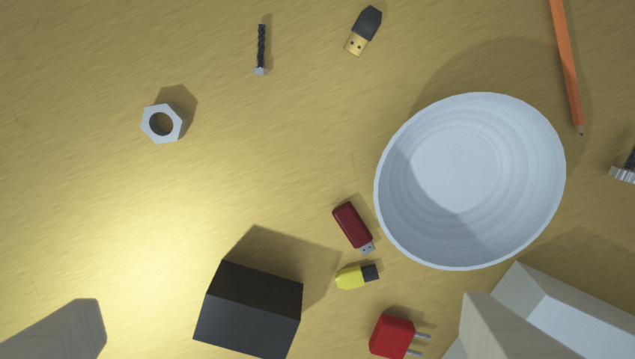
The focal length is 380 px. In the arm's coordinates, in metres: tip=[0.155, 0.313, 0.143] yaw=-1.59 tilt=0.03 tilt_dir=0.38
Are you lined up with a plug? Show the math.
Plug: pixel (353, 227)
Going straight down, the gripper lands at: (307, 139)
Gap right in the image ≈ 0.033 m
Gap up in the image ≈ -0.064 m
Image right, in the arm's axes = (cos(yaw), sin(yaw)) = (cos(-1.59), sin(-1.59)) = (-0.019, -1.000)
Image up, in the arm's axes = (-sin(yaw), cos(yaw)) = (1.000, -0.019)
Move = gap right * image right + gap up * image up = 0.033 * (-0.019, -1.000) + (-0.064) * (1.000, -0.019) = (-0.065, -0.032) m
New position = tip + move = (0.155, 0.313) + (-0.065, -0.032) = (0.090, 0.281) m
Distance to move = sqrt((-0.065)^2 + (-0.032)^2) = 0.072 m
Lined up (within 0.02 m)? 0.072 >= 0.02, so no
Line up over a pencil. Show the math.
Pencil: pixel (567, 63)
Going straight down, the gripper lands at: (307, 139)
Gap right in the image ≈ 0.170 m
Gap up in the image ≈ 0.049 m
Image right, in the arm's axes = (cos(yaw), sin(yaw)) = (cos(-1.59), sin(-1.59)) = (-0.019, -1.000)
Image up, in the arm's axes = (-sin(yaw), cos(yaw)) = (1.000, -0.019)
Move = gap right * image right + gap up * image up = 0.170 * (-0.019, -1.000) + 0.049 * (1.000, -0.019) = (0.046, -0.171) m
New position = tip + move = (0.155, 0.313) + (0.046, -0.171) = (0.201, 0.142) m
Distance to move = sqrt(0.046^2 + (-0.171)^2) = 0.177 m
Already lined up (within 0.02 m)? 0.177 >= 0.02, so no
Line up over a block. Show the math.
Block: pixel (250, 312)
Going straight down, the gripper lands at: (307, 139)
Gap right in the image ≈ -0.042 m
Gap up in the image ≈ -0.112 m
Image right, in the arm's axes = (cos(yaw), sin(yaw)) = (cos(-1.59), sin(-1.59)) = (-0.019, -1.000)
Image up, in the arm's axes = (-sin(yaw), cos(yaw)) = (1.000, -0.019)
Move = gap right * image right + gap up * image up = -0.042 * (-0.019, -1.000) + (-0.112) * (1.000, -0.019) = (-0.111, 0.044) m
New position = tip + move = (0.155, 0.313) + (-0.111, 0.044) = (0.044, 0.357) m
Distance to move = sqrt((-0.111)^2 + 0.044^2) = 0.119 m
Already lined up (within 0.02 m)? 0.119 >= 0.02, so no
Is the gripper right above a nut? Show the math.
Nut: pixel (153, 125)
Going straight down, the gripper lands at: (307, 139)
Gap right in the image ≈ -0.105 m
Gap up in the image ≈ 0.013 m
Image right, in the arm's axes = (cos(yaw), sin(yaw)) = (cos(-1.59), sin(-1.59)) = (-0.019, -1.000)
Image up, in the arm's axes = (-sin(yaw), cos(yaw)) = (1.000, -0.019)
Move = gap right * image right + gap up * image up = -0.105 * (-0.019, -1.000) + 0.013 * (1.000, -0.019) = (0.015, 0.105) m
New position = tip + move = (0.155, 0.313) + (0.015, 0.105) = (0.170, 0.418) m
Distance to move = sqrt(0.015^2 + 0.105^2) = 0.106 m
Lined up (within 0.02 m)? 0.106 >= 0.02, so no
